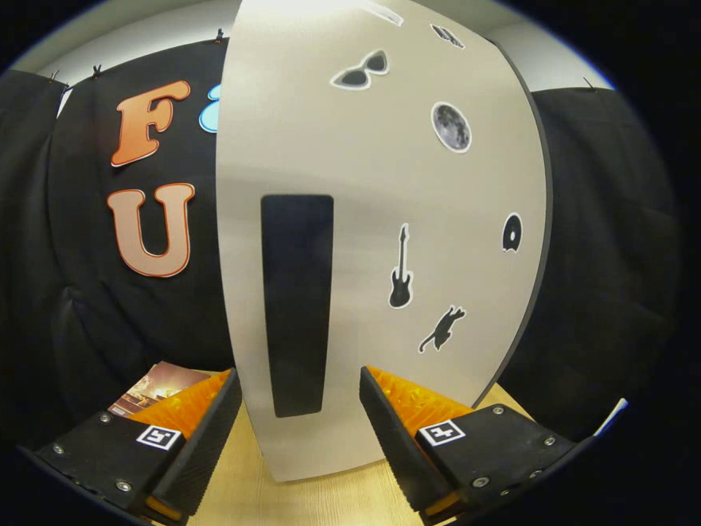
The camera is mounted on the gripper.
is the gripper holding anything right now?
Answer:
No, the jaws are open with nothing between them.
Depth to the printed card near (155, 387), please. No need to be exact. Say it as you would aloud.
Answer:
forty-one centimetres
Point (187, 242) further away than point (243, 455)? Answer yes or no.
Answer:
yes
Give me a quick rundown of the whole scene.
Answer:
A light metallic-looking panel with a dark vertical recess or handle stands on a light wood surface, decorated with black-and-white stickers including sunglasses, a moon, a guitar and a cat. Behind it hangs black fabric with orange letters F and U on the left. Two gripper jaws with orange inner parts and square black-and-white markers reach in from the bottom.
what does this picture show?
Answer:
A wrist-camera view of an open gripper facing a sticker-covered, light metallic panel in front of black curtains.
How far away does point (86, 214) sit from the point where this was shot? No need to be exact. Say it as you would aloud.
Answer:
forty-eight centimetres
how far apart the printed card near (155, 387) and point (146, 263)
No need to be exact. Say it as you would aloud.
Answer:
forty-one centimetres
